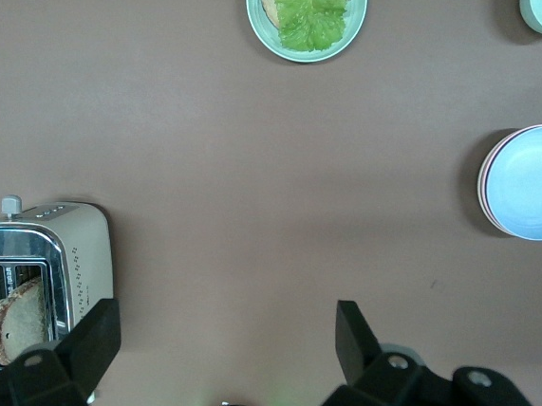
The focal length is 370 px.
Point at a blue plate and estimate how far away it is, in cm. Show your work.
Position in the image: (518, 181)
Opposite edges: (518, 135), (518, 236)
Span in pixels = 236 − 135 = 101 px
Real span ≈ 18.2 cm
Distance = focal length × real span ÷ span in pixels = 370 × 18.2 ÷ 101 = 66.7 cm
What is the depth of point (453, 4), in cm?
62.2
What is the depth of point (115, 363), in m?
0.71
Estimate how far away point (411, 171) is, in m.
0.66
